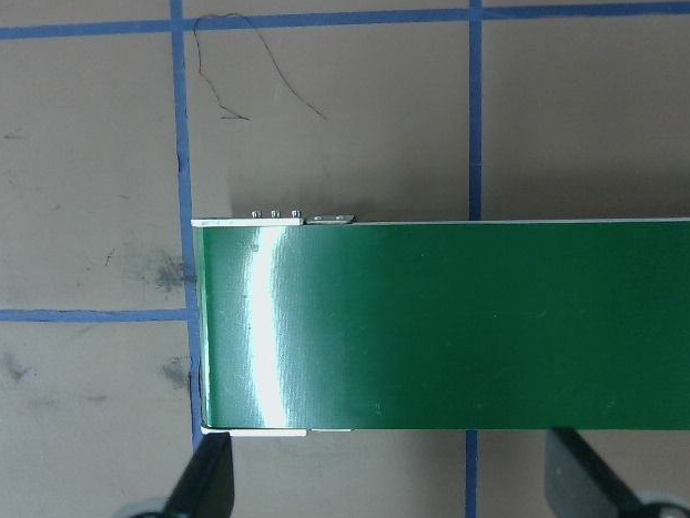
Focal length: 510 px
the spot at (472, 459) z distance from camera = 44.8 cm
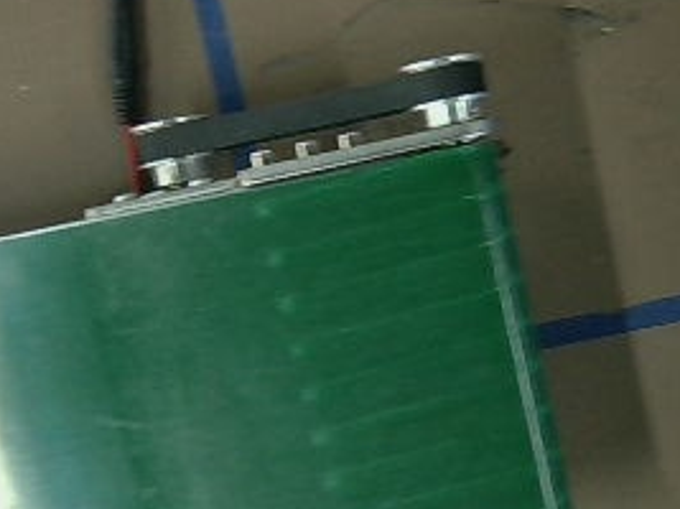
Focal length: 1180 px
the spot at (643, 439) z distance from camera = 43.9 cm
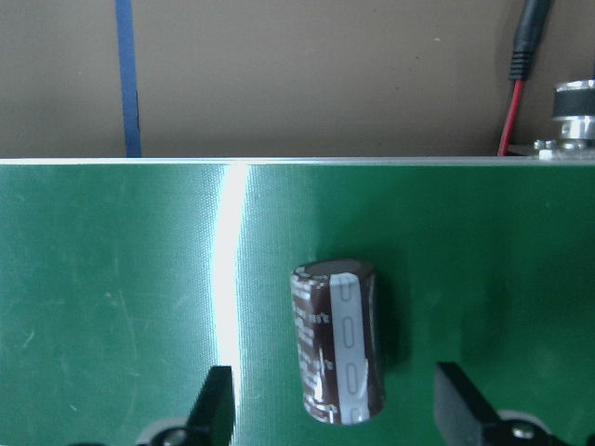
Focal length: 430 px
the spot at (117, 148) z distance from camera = 25.7 cm
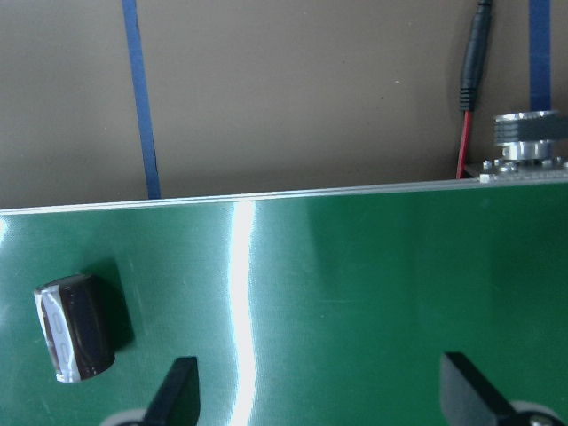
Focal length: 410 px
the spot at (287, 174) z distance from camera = 26.3 cm
